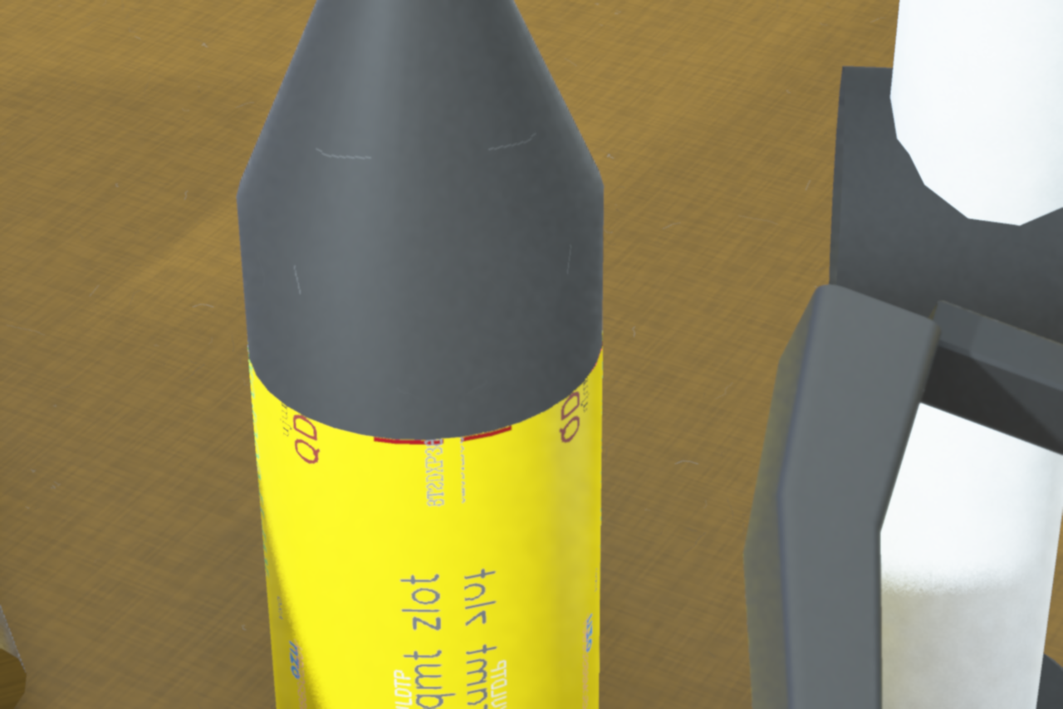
Q: I need the depth offset of the point at column 965, row 589 relative to the point at column 844, row 308, please.
A: 0.285 meters
Q: Need depth of the point at column 884, row 538 from the camera.
A: 0.593 meters
Q: How far is the point at column 653, row 530 from where the picture was taken?
A: 0.755 meters
Q: Could you estimate how far the point at column 1039, row 535 is from the camera?
A: 0.588 meters
Q: Give me the range from the camera to the point at column 429, row 633.
A: 0.565 meters
Q: What's the camera depth reading for the point at column 560, row 87?
A: 0.974 meters
Q: I want to know how far the point at column 1039, row 535 is from the point at column 844, row 308.
A: 0.297 meters
Q: Determine the distance from the point at column 429, row 633 to the point at column 965, row 589.
A: 0.121 meters
